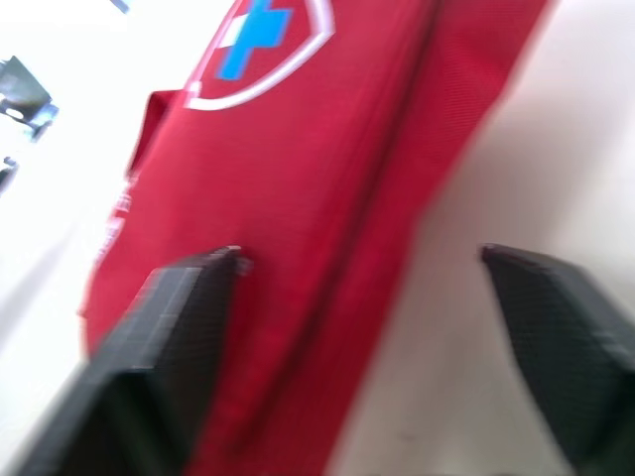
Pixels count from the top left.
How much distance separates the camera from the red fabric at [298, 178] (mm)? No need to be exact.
The estimated depth of the red fabric at [298, 178] from the camera is 100 millimeters.
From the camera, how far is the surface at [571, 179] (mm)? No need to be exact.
Measured from the camera, the surface at [571, 179] is 108 millimeters away.
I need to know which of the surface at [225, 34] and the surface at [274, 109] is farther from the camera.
Of the surface at [225, 34] and the surface at [274, 109], the one sitting further away is the surface at [225, 34].
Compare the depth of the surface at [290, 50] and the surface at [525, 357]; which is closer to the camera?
Comparing the surface at [290, 50] with the surface at [525, 357], the nearer to the camera is the surface at [525, 357].
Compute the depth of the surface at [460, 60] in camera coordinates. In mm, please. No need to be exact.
The range from the camera to the surface at [460, 60] is 98 millimeters.
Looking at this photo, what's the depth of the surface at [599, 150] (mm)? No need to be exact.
The distance between the lens and the surface at [599, 150] is 108 millimeters.
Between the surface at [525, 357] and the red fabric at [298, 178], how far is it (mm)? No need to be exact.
The red fabric at [298, 178] and the surface at [525, 357] are 66 millimeters apart.
